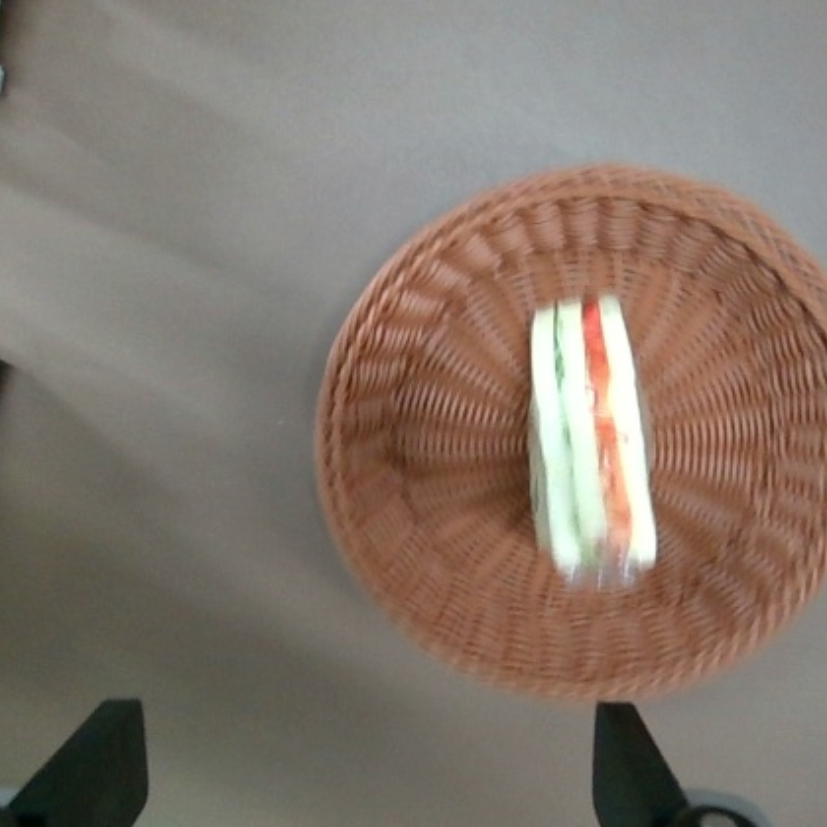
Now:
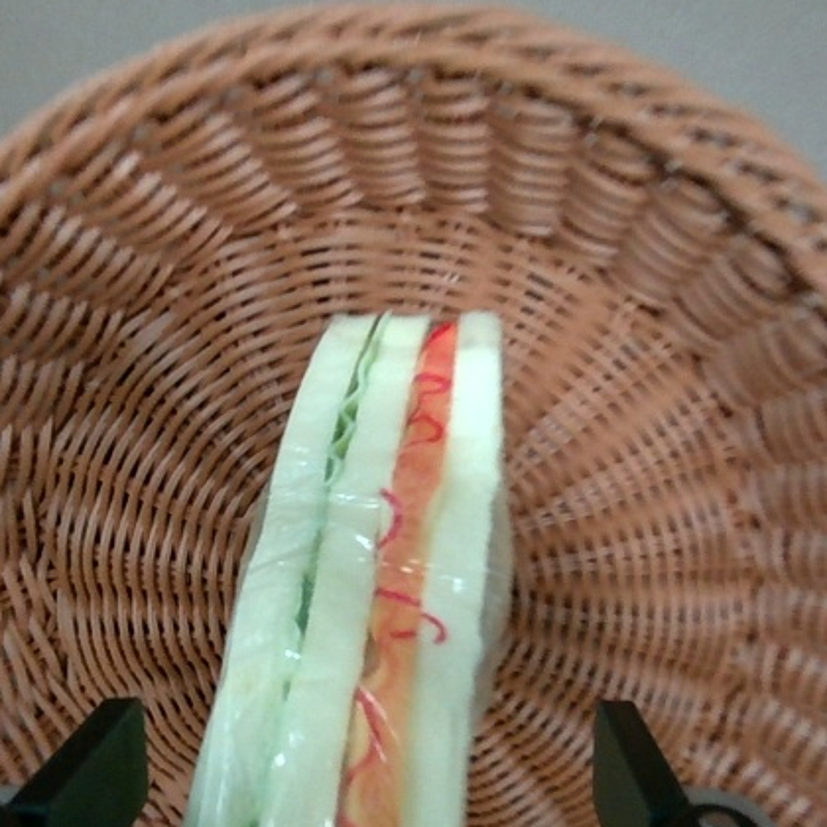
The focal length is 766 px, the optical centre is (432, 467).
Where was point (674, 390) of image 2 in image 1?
[707, 311]
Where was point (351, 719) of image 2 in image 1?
[600, 474]
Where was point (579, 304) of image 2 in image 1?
[651, 279]
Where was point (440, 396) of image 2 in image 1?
[598, 340]
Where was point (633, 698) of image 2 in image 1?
[714, 473]
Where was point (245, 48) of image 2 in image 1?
[485, 205]
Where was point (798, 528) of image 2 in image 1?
[783, 369]
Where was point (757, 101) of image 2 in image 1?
[726, 152]
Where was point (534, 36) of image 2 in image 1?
[615, 173]
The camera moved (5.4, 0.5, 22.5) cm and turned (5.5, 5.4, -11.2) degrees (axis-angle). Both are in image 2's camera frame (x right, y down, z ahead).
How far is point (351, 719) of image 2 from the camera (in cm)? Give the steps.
In image 1: (600, 474)
Lens distortion: small
Without the rotation = (600, 474) rotated by (-5.5, -5.4, 11.2) degrees = (515, 572)
Parallax in x = 515 - 351 = 164 px
Pixels from centre = 515 - 432 = 83 px
Depth = (focal length * move right - pixels from centre * move ahead) / parallax = (766 * 5.4 - 83 * 22.5) / 164 = (4136.4 - 1867.5) / 164 = 2268.9 / 164 = 13.8 cm
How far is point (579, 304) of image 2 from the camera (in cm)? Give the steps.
In image 1: (651, 279)
Lens distortion: small
Without the rotation = (651, 279) rotated by (-5.5, -5.4, 11.2) degrees = (596, 396)
Parallax in y = 396 - 304 = 92 px
Pixels from centre = 396 - 467 = -71 px
Depth = (focal length * move down - pixels from centre * move ahead) / parallax = (766 * 0.5 - (-71) * 22.5) / 92 = (383 - (-1597.5)) / 92 = 1980.5 / 92 = 21.5 cm
